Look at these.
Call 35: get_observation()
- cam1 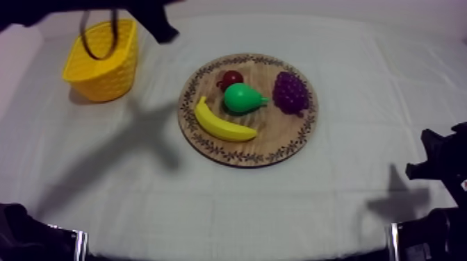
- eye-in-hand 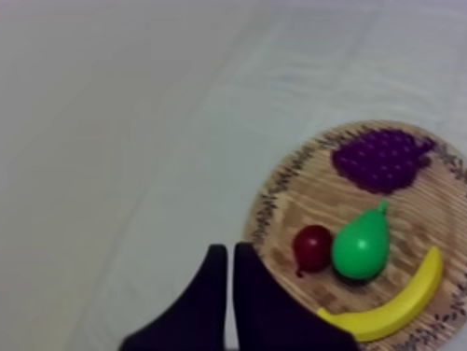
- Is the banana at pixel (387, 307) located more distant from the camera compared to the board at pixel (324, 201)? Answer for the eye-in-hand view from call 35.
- No
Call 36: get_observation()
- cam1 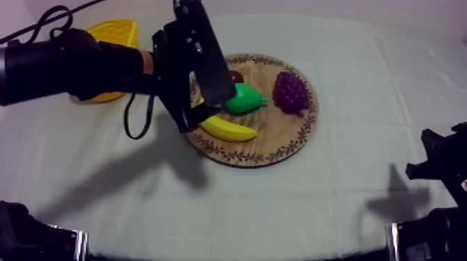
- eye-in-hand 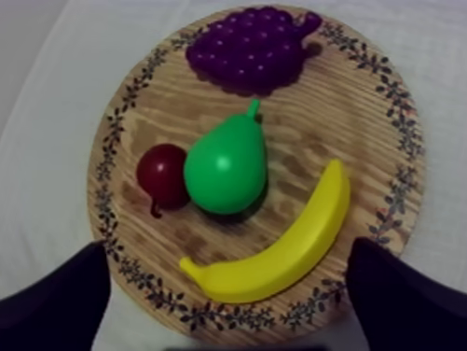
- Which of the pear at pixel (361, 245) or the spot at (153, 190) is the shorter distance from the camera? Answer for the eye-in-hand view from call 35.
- The pear at pixel (361, 245), I think.
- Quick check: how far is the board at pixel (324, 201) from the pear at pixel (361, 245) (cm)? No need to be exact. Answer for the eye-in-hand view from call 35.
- 12 centimeters or so.
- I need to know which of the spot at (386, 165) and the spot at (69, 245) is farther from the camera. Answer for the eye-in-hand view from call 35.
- That would be the spot at (69, 245).
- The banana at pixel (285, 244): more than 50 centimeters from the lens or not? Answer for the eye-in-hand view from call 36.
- No
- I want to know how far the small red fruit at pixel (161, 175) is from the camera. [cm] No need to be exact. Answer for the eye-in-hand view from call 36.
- 30 centimeters.
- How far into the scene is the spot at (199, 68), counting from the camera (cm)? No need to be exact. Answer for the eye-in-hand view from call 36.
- About 36 centimeters from the camera.
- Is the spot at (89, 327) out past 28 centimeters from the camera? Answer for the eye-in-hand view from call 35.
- Yes
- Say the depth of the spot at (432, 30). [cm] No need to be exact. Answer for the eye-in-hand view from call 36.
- It's roughly 31 centimeters from the lens.
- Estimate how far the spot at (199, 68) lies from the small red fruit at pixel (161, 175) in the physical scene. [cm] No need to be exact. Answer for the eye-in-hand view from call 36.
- Around 12 centimeters.
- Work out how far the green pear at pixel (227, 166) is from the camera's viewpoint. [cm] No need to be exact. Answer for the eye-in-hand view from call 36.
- Looks like 27 centimeters.
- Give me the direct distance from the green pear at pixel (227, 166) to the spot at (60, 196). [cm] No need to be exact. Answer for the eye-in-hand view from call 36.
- Close to 24 centimeters.
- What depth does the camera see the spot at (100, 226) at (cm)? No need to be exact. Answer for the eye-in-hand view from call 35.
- Maybe 59 centimeters.
